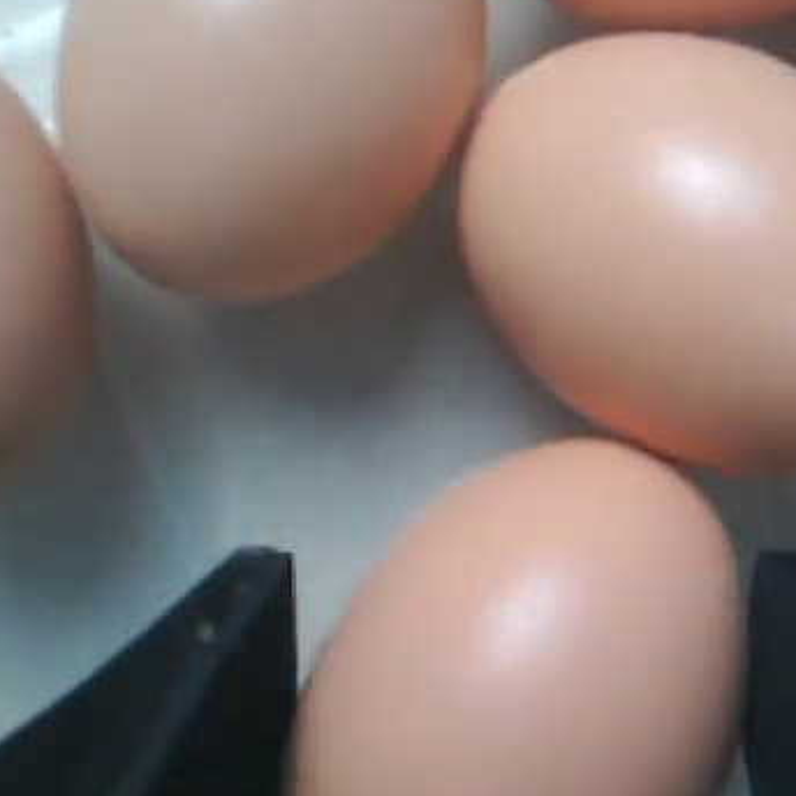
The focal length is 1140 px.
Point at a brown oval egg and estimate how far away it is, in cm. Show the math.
Pixel: (271, 63)
Edges: (62, 55), (481, 67)
Size in the image = √((481 - 62)² + (67 - 55)²) = 419 px
Physical size ≈ 4.1 cm
Depth = focal length · physical size / size in the image = 1140 · 4.1 / 419 = 11.2 cm
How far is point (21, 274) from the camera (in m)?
0.109
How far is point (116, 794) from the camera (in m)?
0.073
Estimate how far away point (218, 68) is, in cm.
10.4
